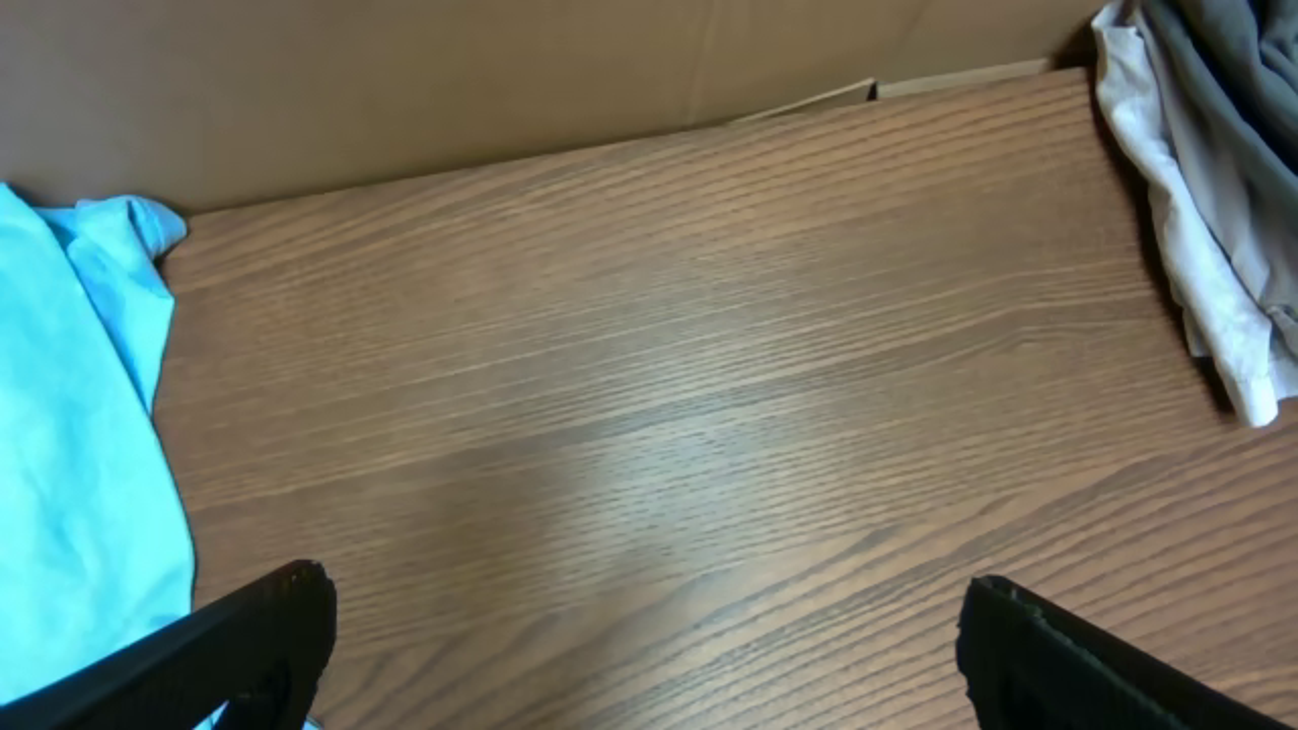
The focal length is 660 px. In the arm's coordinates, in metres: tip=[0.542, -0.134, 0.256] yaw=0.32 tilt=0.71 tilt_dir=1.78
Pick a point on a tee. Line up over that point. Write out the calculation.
Tee: at (74, 447)
Going straight down, the gripper lands at: (603, 553)
Offset right in the picture ≈ -0.259 m
Offset up in the picture ≈ 0.049 m
Picture right, in the arm's axes = (cos(yaw), sin(yaw)) = (cos(0.32), sin(0.32)) = (0.949, 0.315)
Picture up, in the arm's axes = (-sin(yaw), cos(yaw)) = (-0.315, 0.949)
Move = offset right · picture right + offset up · picture up = -0.259 · (0.949, 0.315) + 0.049 · (-0.315, 0.949) = (-0.261, -0.035) m
Goal = tip + move = (0.542, -0.134) + (-0.261, -0.035) = (0.281, -0.169) m
Distance to move = √((-0.261)² + (-0.035)²) = 0.263 m
Already lined up (within 0.02 m)? 0.263 ≥ 0.02, so no
